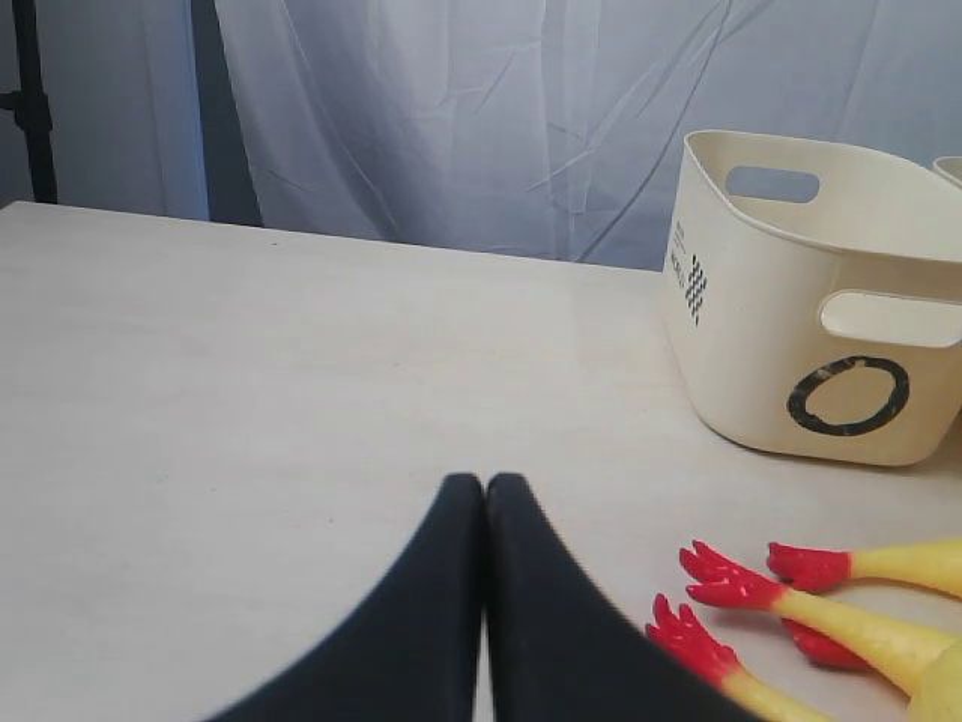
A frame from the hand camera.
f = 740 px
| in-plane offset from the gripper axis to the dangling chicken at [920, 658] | Right 17.0 cm, down 15.1 cm. |
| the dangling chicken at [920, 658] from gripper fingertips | 26.0 cm. |
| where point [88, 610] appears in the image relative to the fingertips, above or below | Below. |
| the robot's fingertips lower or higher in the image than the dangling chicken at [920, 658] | Higher. |
